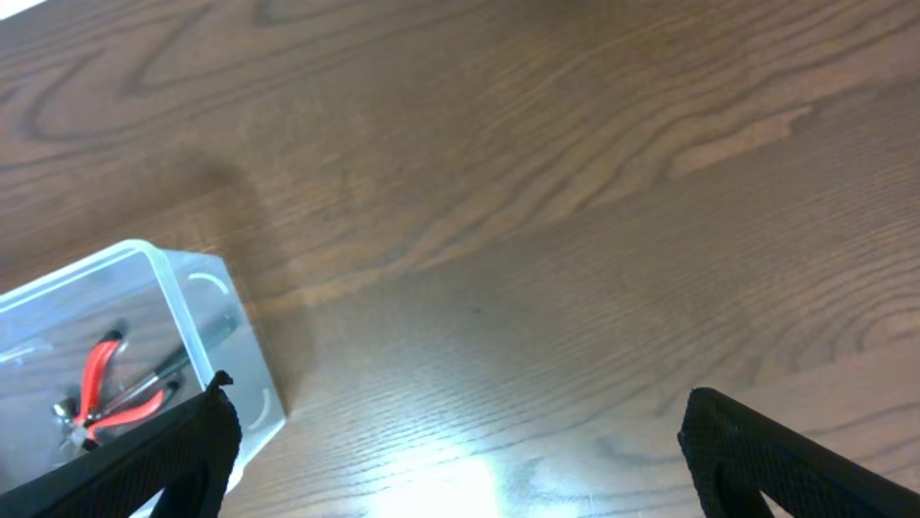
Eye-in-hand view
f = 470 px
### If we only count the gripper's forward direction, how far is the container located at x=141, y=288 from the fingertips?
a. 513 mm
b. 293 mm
b. 293 mm

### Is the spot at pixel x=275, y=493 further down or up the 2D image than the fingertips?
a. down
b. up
a. down

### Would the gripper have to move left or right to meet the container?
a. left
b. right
a. left

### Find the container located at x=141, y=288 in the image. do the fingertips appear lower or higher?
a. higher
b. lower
b. lower

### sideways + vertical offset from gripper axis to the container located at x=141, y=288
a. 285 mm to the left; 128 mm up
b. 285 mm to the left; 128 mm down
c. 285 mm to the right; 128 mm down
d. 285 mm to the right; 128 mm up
b. 285 mm to the left; 128 mm down

